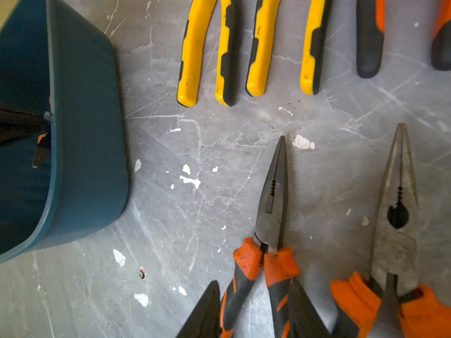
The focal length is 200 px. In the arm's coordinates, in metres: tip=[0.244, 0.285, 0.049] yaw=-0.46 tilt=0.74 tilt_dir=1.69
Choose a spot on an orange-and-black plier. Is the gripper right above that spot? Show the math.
Orange-and-black plier: at (436, 329)
Going straight down, the gripper lands at: (269, 276)
Offset right in the image ~ 0.073 m
Offset up in the image ~ -0.008 m
Image right, in the arm's axes = (cos(yaw), sin(yaw)) = (cos(-0.46), sin(-0.46)) = (0.896, -0.444)
Image up, in the arm's axes = (-sin(yaw), cos(yaw)) = (0.444, 0.896)
Move = offset right * image right + offset up * image up = 0.073 * (0.896, -0.444) + (-0.008) * (0.444, 0.896) = (0.062, -0.040) m
Target = tip + move = (0.244, 0.285) + (0.062, -0.040) = (0.306, 0.245) m
Distance to move = sqrt(0.062**2 + (-0.040)**2) = 0.074 m
Lined up (within 0.02 m)? 0.074 >= 0.02, so no
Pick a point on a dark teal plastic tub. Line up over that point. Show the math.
Dark teal plastic tub: at (63, 67)
Going straight down, the gripper lands at: (269, 276)
Offset right in the image ~ -0.156 m
Offset up in the image ~ 0.140 m
Image right, in the arm's axes = (cos(yaw), sin(yaw)) = (cos(-0.46), sin(-0.46)) = (0.896, -0.444)
Image up, in the arm's axes = (-sin(yaw), cos(yaw)) = (0.444, 0.896)
Move = offset right * image right + offset up * image up = -0.156 * (0.896, -0.444) + 0.140 * (0.444, 0.896) = (-0.078, 0.195) m
Target = tip + move = (0.244, 0.285) + (-0.078, 0.195) = (0.166, 0.480) m
Distance to move = sqrt((-0.078)**2 + 0.195**2) = 0.210 m
Lined up before moving (within 0.02 m)? 0.210 >= 0.02, so no
